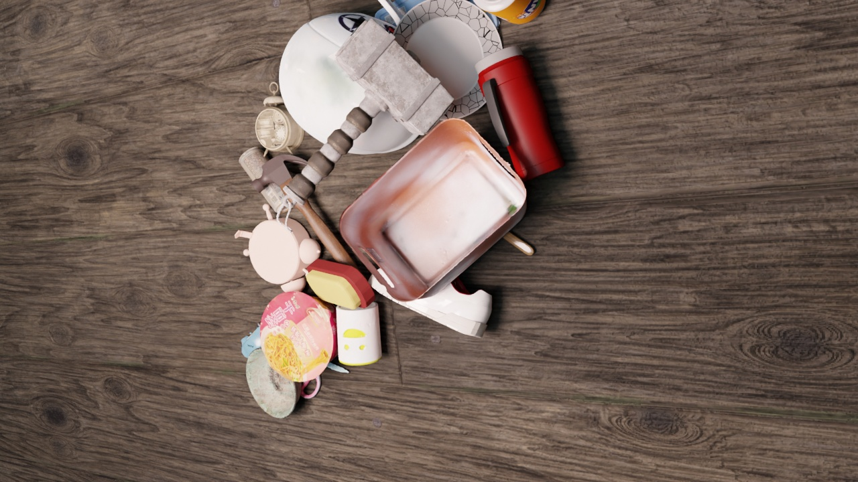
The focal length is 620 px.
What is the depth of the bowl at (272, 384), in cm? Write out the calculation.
Edge pixels: (246, 363), (293, 410)
Physical size across the view ≈ 14.2 cm
Size in the image = sqrt((293 - 246)^2 + (410 - 363)^2) = 66 px
Depth = focal length * physical size / size in the image = 620 * 14.2 / 66 = 133.4 cm
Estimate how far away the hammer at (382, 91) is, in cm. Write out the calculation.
Edge pixels: (423, 68), (286, 205)
Physical size across the view ≈ 29.2 cm
Size in the image = sqrt((423 - 286)^2 + (205 - 68)^2) = 194 px
Depth = focal length * physical size / size in the image = 620 * 29.2 / 194 = 93.3 cm
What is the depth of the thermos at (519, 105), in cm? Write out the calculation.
Edge pixels: (497, 52), (540, 175)
Physical size across the view ≈ 20.4 cm
Size in the image = sqrt((540 - 497)^2 + (175 - 52)^2) = 130 px
Depth = focal length * physical size / size in the image = 620 * 20.4 / 130 = 97.3 cm
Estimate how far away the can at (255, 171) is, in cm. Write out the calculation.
Edge pixels: (246, 150), (282, 208)
Physical size across the view ≈ 13.6 cm
Size in the image = sqrt((282 - 246)^2 + (208 - 150)^2) = 68 px
Depth = focal length * physical size / size in the image = 620 * 13.6 / 68 = 124.0 cm
